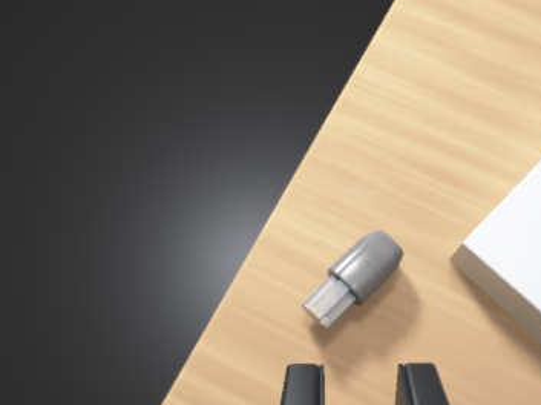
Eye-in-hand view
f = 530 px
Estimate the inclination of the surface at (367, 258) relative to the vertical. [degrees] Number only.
88
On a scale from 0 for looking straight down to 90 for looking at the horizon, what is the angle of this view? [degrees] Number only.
24
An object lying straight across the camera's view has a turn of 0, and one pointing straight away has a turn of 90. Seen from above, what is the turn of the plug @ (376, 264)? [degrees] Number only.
43
